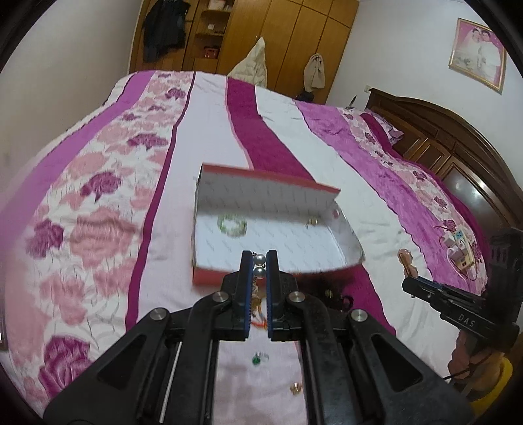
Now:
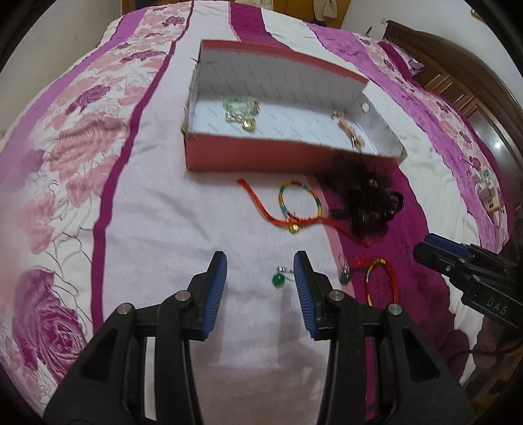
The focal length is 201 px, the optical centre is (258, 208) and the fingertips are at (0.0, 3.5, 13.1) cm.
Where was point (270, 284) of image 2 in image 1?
[251, 363]
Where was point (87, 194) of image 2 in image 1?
[114, 289]
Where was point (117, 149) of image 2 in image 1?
[134, 253]
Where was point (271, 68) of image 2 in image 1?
[257, 187]
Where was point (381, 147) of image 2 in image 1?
[345, 250]
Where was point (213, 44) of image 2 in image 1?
[212, 168]
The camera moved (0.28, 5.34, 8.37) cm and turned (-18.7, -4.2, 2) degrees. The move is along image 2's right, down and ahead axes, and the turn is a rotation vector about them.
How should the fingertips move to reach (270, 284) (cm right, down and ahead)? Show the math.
Same point in image 1: (251, 363)
Lens distortion: too large to triangulate
Depth ≈ 14.2 cm
Right of the camera ≈ 0.9 cm
Down from the camera ≈ 5.6 cm
From the fingertips = (right, down, depth) - fingertips = (0.9, 5.6, 14.2) - (0.0, 3.5, 13.1) = (0.9, 2.1, 1.1) cm
Between the fingers? no
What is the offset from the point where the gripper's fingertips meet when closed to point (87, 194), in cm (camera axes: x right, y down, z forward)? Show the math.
Same point in image 1: (114, 289)
Lens distortion: too large to triangulate
Depth ≈ 14.2 cm
Right of the camera ≈ -16.6 cm
Down from the camera ≈ -1.4 cm
From the fingertips = (right, down, depth) - fingertips = (-16.6, -1.4, 14.2) - (0.0, 3.5, 13.1) = (-16.6, -4.9, 1.1) cm
Between the fingers? no
